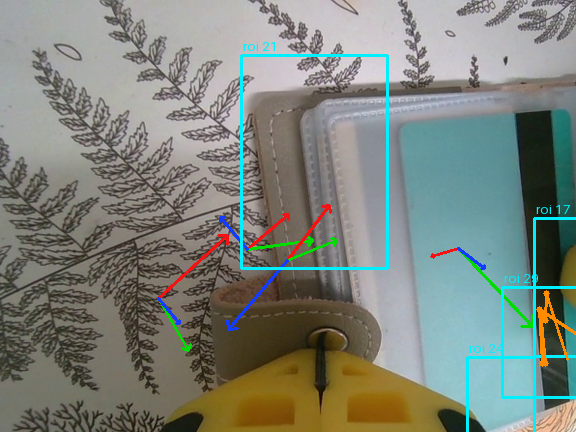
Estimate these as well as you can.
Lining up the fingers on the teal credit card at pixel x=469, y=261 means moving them four centimetres right and two centimetres up.
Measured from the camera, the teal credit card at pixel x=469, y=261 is ten centimetres away.
